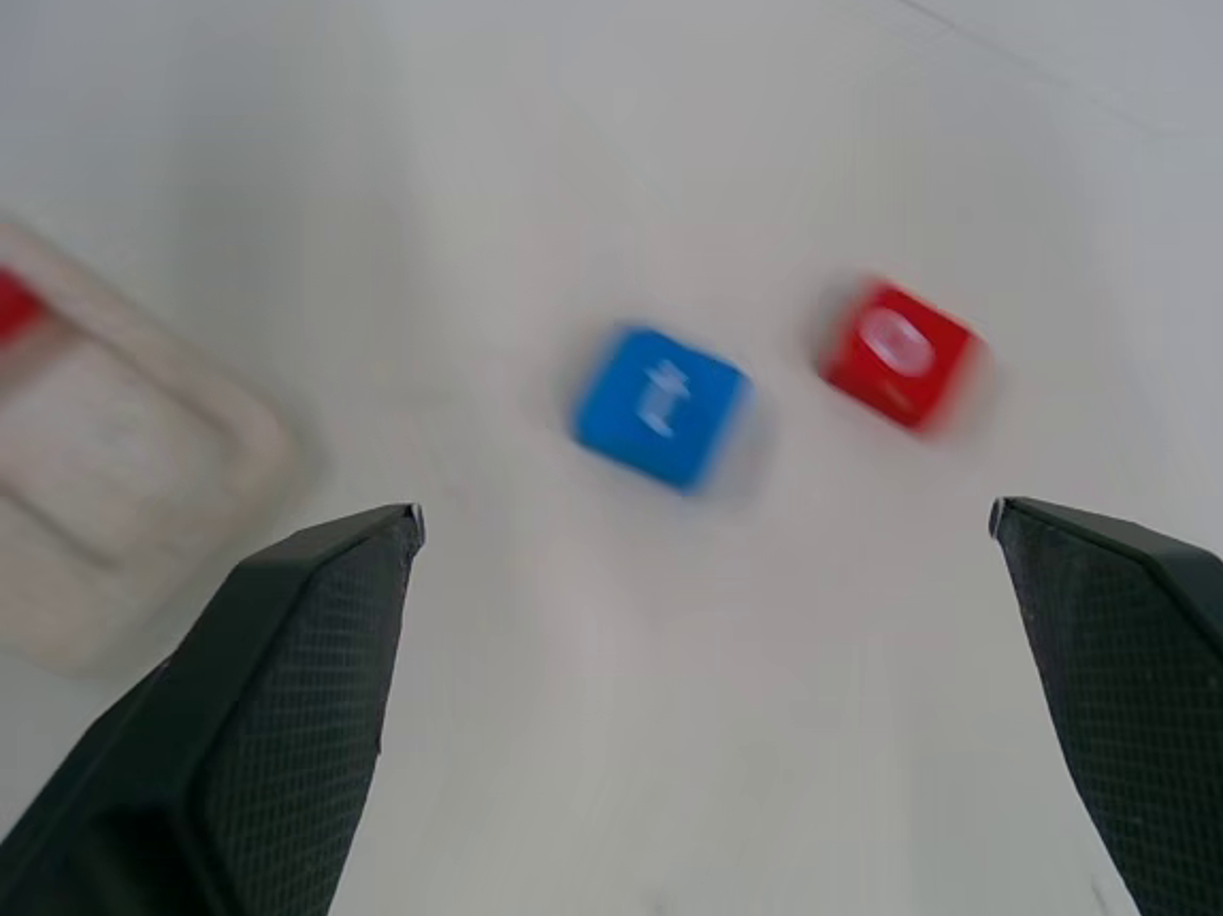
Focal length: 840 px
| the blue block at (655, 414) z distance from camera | 191 mm. |
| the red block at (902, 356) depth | 206 mm. |
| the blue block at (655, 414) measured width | 32 mm. |
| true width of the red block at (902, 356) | 32 mm. |
